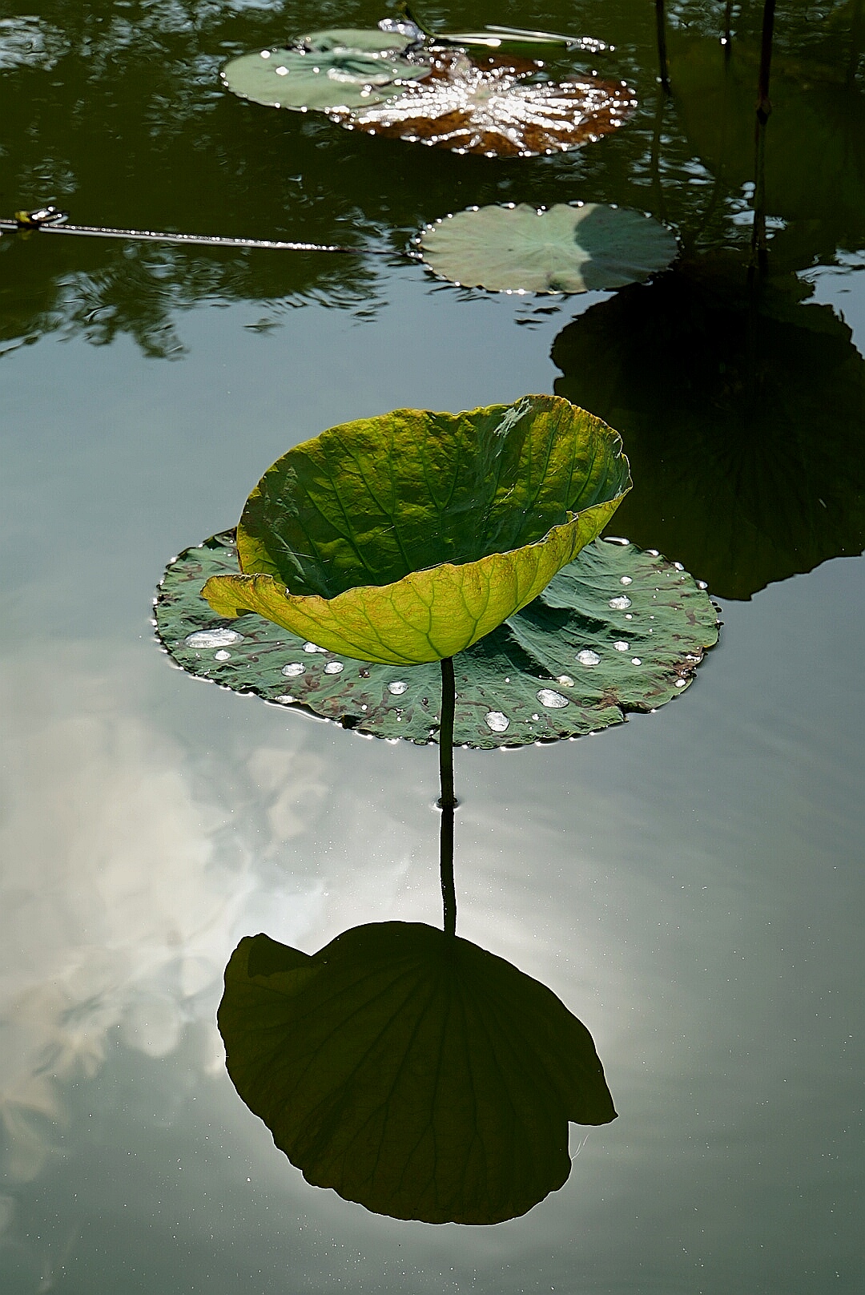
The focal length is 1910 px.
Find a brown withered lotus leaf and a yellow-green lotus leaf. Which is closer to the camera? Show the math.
Brown withered lotus leaf: at (495, 110), depth ≈ 228.7 cm
Yellow-green lotus leaf: at (421, 525), depth ≈ 118.2 cm
Comparison: 118.2 < 228.7
Closer: yellow-green lotus leaf
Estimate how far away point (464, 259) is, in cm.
190.0
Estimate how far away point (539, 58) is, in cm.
248.1
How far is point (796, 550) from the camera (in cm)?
146.6
